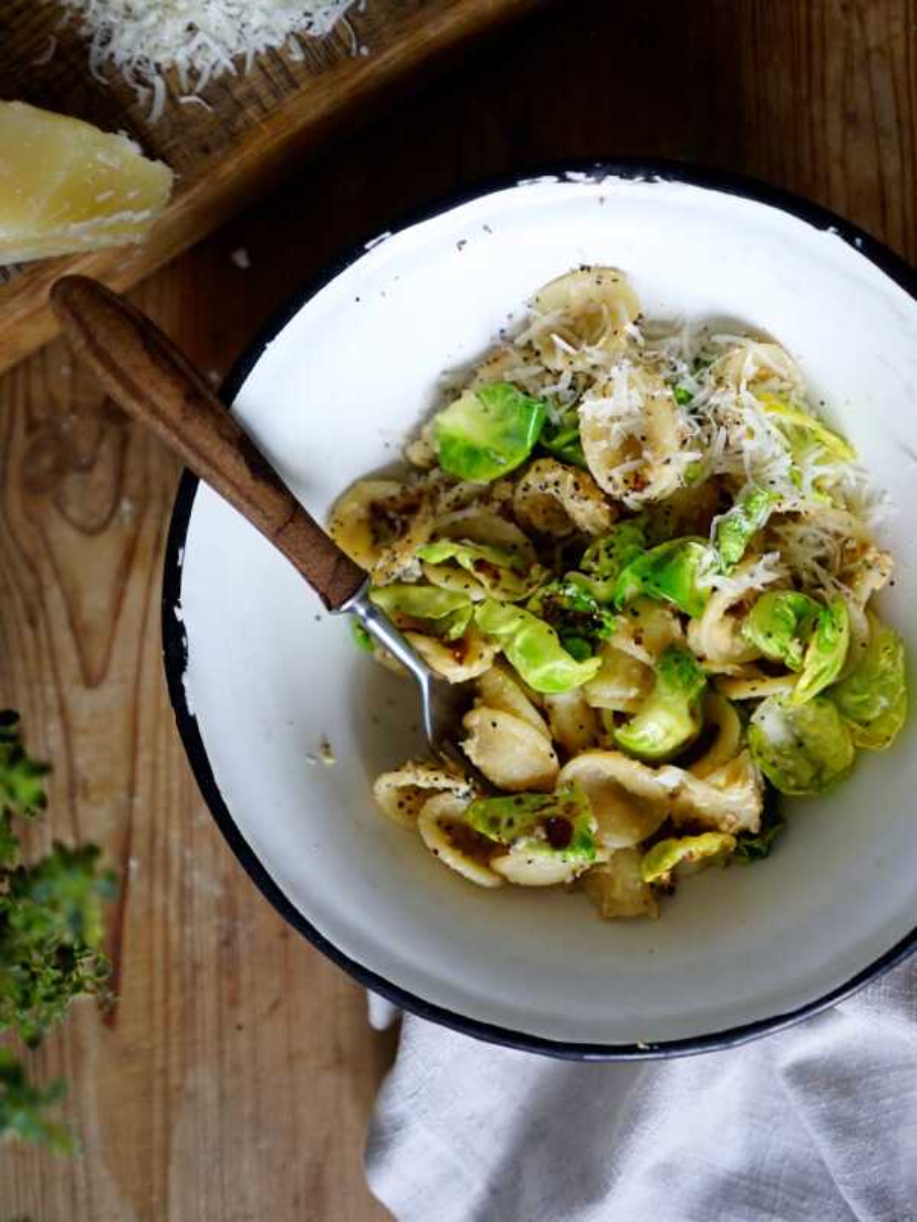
What does the pasta shell at (x=633, y=437) measure across? Answer in a sentence. Width-wise, the pasta shell at (x=633, y=437) comes in at 2.5 cm.
